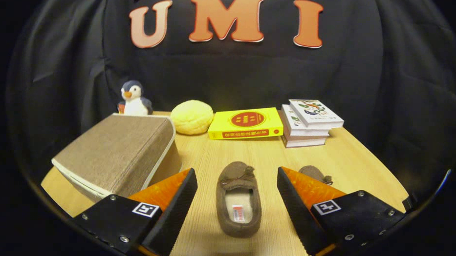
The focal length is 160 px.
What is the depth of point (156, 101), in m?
0.840
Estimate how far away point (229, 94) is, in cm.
80.8
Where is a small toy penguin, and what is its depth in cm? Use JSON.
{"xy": [135, 99], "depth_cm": 55.9}
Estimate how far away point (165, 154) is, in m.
0.302
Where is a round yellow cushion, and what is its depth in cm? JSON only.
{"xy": [191, 116], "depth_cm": 54.1}
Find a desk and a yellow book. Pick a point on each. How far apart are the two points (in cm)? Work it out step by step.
Desk: at (213, 157), depth ≈ 45.9 cm
Yellow book: at (245, 122), depth ≈ 58.1 cm
Gap across the image ≈ 15.0 cm
Depth gap = 58.1 − 45.9 = 12.2 cm
Total distance = √(gap across the image² + depth gap²) = √(15.0² + 12.2²) = 19.3 cm
